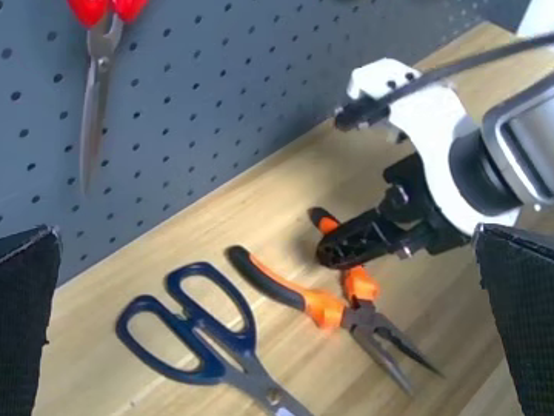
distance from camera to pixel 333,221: 45.1 centimeters
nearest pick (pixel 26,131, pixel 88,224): pixel 26,131
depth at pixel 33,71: 29.9 centimeters
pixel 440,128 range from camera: 33.0 centimeters
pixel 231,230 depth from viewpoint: 44.1 centimeters
